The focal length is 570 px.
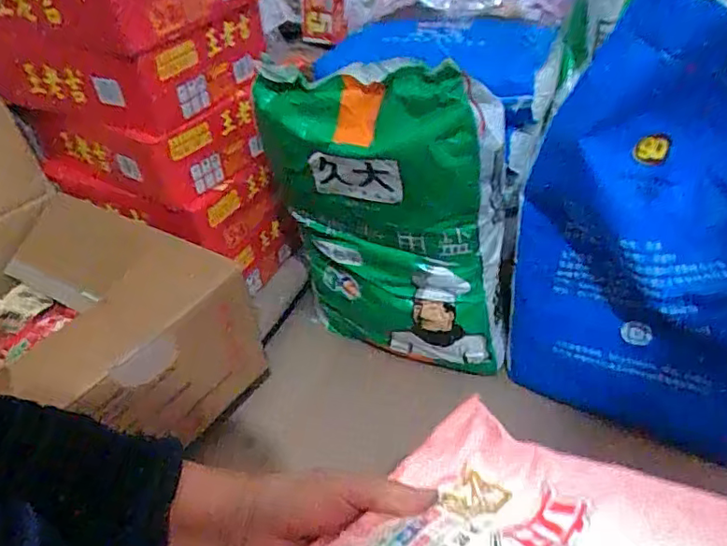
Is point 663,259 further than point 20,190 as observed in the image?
No

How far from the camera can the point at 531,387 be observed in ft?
3.016

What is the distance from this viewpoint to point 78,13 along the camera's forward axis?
2.638 ft

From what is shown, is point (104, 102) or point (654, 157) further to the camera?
point (104, 102)

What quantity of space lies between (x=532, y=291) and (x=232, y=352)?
0.475 metres

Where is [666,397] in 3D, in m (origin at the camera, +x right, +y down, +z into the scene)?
(0.431, 0.177, 0.812)

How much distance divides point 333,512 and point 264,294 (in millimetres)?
768

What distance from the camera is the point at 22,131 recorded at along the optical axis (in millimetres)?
1003

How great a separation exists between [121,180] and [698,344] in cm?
90.0

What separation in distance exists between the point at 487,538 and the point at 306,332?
0.823 m

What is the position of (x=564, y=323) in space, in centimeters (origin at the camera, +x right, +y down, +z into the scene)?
(29.4, 7.3, 83.3)

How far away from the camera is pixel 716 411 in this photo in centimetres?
79.2

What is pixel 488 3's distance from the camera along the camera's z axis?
1028mm

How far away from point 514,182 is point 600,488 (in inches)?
25.21

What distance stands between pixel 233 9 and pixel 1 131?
18.42 inches

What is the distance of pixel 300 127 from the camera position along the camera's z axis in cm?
77.9

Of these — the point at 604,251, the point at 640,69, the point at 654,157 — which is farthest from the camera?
the point at 604,251

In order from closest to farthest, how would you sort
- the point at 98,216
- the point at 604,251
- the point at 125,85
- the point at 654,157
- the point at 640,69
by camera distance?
1. the point at 640,69
2. the point at 654,157
3. the point at 604,251
4. the point at 125,85
5. the point at 98,216

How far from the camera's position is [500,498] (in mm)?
355

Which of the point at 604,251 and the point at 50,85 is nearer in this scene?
the point at 604,251

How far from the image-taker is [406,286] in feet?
2.883

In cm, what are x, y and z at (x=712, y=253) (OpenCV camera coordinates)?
(43.2, -2.4, 70.7)

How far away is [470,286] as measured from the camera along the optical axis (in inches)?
33.44
